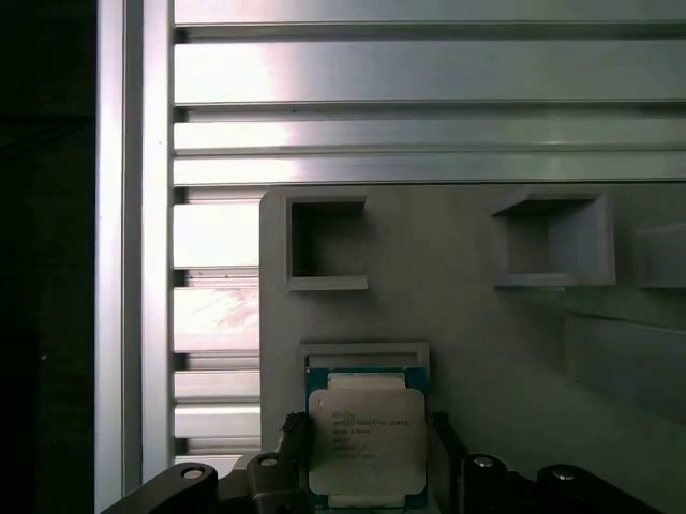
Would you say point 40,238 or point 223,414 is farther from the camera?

point 40,238

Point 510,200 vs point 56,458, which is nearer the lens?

point 510,200

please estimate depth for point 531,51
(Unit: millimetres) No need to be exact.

208mm

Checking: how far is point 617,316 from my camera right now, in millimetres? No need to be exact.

197mm

